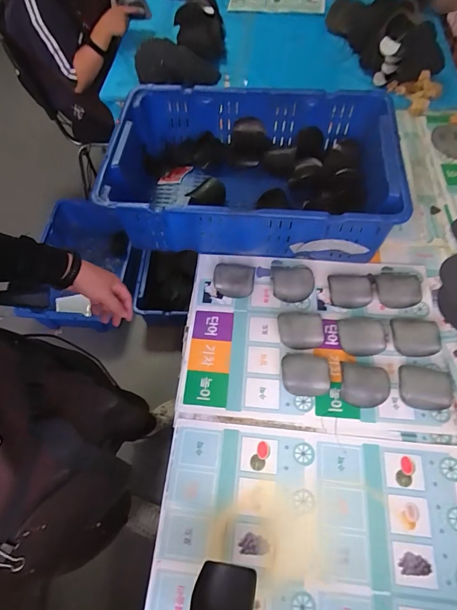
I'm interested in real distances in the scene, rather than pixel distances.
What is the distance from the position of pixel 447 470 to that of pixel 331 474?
21.1 cm

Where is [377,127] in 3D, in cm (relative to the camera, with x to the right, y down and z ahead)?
(38.0, -45.0, 95.3)

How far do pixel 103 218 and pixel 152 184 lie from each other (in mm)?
953

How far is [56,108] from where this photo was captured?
5.452 feet

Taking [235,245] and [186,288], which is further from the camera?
[186,288]

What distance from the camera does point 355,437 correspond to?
0.682m

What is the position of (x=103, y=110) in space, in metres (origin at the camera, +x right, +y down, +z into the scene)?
(-0.522, -0.806, 1.546)

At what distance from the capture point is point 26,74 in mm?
1602

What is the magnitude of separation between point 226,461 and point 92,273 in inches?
16.41

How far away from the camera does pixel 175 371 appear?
61.16 inches

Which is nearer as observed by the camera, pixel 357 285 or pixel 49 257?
pixel 49 257

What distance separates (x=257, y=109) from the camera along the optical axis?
1047 millimetres

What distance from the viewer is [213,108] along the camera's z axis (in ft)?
3.395

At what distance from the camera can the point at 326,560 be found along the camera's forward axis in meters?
0.580

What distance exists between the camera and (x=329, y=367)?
738mm

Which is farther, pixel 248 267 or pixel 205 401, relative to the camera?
pixel 248 267

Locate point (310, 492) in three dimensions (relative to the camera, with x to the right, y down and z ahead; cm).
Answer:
(14.6, 33.5, 63.3)

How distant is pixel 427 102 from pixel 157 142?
2.865 ft

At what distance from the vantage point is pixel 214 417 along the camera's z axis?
700mm

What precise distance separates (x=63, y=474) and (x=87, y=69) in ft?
5.234

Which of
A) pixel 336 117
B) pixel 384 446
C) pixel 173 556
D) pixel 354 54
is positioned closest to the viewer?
pixel 173 556

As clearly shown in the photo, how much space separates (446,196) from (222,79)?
86.1 cm

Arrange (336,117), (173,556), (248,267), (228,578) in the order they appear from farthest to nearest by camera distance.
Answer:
(336,117) > (248,267) > (173,556) > (228,578)
